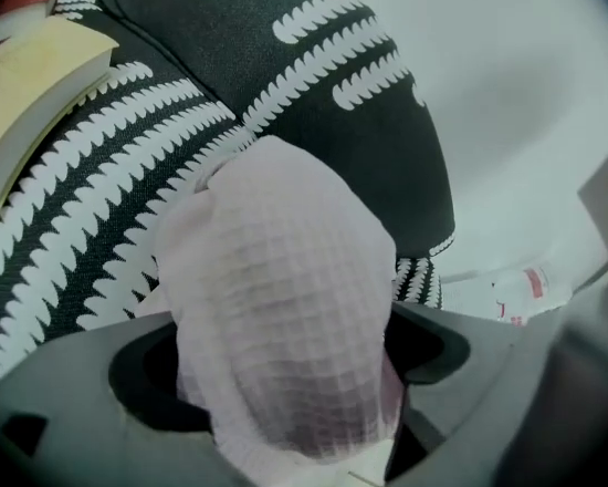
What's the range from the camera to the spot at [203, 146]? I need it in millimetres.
In this image, the depth of the spot at [203, 146] is roughly 189 millimetres.
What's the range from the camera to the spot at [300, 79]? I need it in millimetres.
In this image, the depth of the spot at [300, 79] is roughly 185 millimetres.
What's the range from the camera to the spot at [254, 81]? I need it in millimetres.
In this image, the depth of the spot at [254, 81] is roughly 188 millimetres.
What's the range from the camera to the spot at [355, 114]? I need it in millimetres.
In this image, the depth of the spot at [355, 114] is roughly 225 millimetres.
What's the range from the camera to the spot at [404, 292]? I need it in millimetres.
In this image, the depth of the spot at [404, 292] is roughly 481 millimetres.
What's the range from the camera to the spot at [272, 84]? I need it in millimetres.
In this image, the depth of the spot at [272, 84] is roughly 193 millimetres.
